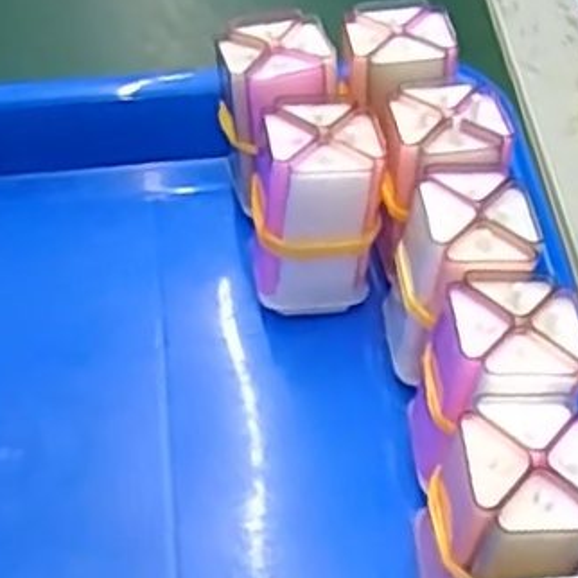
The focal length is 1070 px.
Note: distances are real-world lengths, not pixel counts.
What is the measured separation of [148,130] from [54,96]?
0.108 feet

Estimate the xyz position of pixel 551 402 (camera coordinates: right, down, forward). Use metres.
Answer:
(0.061, 0.026, 0.249)

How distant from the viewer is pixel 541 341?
0.258m

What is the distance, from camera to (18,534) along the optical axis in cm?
29.6

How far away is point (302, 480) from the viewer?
299 millimetres

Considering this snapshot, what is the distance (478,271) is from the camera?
0.270m

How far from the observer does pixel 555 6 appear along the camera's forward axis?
464mm

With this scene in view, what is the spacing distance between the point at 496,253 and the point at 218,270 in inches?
3.95

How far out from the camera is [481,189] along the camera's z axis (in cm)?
28.8

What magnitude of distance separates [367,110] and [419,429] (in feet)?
0.305

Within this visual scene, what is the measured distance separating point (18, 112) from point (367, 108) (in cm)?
12.2

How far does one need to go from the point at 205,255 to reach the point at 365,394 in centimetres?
7.0

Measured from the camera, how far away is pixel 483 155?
11.62 inches

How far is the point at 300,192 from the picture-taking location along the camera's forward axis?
0.954 ft

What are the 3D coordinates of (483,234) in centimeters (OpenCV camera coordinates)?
(5.0, -1.4, 27.5)

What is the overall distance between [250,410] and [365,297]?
5.0 cm

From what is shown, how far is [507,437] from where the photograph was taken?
0.241 metres

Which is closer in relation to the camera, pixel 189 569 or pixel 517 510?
pixel 517 510

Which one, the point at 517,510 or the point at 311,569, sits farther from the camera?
the point at 311,569

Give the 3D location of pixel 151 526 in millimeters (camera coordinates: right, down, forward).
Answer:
(-36, 63, 292)
